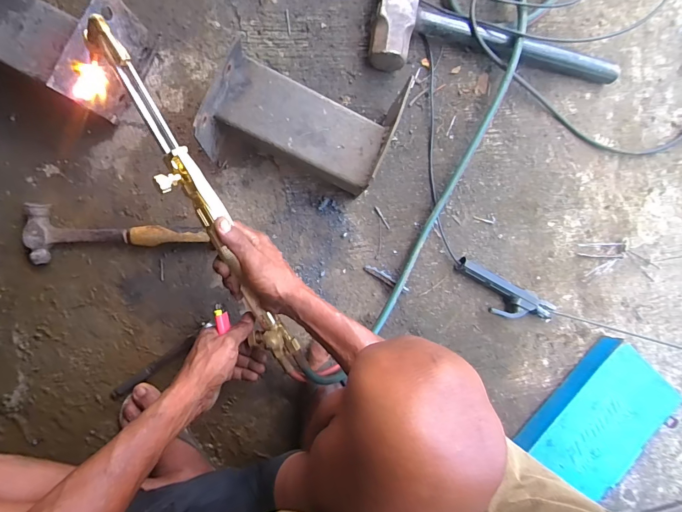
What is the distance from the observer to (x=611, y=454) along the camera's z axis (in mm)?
585

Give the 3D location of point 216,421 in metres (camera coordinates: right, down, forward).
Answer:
(-0.203, 0.271, 0.594)

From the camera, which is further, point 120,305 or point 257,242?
point 120,305

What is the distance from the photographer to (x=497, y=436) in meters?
0.224

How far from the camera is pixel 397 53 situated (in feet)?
1.809

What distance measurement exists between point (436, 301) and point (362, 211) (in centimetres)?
19.6

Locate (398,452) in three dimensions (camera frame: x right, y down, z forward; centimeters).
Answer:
(3.2, 10.9, 20.2)

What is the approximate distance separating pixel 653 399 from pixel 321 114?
69.3cm

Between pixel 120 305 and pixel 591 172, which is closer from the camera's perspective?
pixel 120 305

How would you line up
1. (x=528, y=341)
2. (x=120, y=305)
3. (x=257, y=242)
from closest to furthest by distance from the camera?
1. (x=257, y=242)
2. (x=120, y=305)
3. (x=528, y=341)

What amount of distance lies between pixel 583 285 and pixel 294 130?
55.9cm

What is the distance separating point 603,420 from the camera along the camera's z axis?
0.590 m

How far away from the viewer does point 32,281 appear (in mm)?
566

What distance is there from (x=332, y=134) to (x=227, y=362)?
1.084 feet

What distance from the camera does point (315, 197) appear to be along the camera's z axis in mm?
604

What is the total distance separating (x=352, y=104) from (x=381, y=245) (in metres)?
0.241

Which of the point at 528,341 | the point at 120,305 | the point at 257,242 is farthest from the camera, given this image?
the point at 528,341

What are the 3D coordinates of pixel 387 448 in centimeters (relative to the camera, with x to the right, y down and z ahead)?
(2.6, 10.8, 20.4)

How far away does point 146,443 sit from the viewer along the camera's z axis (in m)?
0.357

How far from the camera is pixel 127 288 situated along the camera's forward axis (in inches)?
22.80

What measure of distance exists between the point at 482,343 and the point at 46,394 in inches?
27.96

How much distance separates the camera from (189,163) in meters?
0.422
